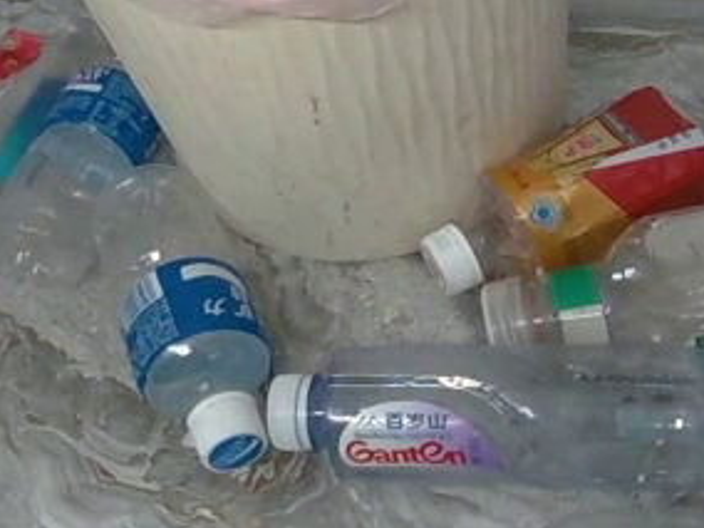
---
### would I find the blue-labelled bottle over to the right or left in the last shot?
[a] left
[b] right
[a] left

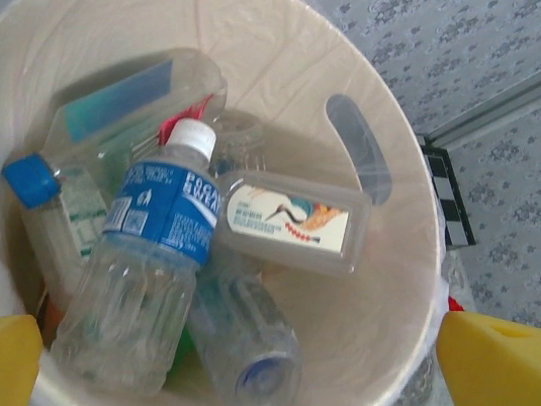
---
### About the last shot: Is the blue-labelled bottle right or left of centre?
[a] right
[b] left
[b] left

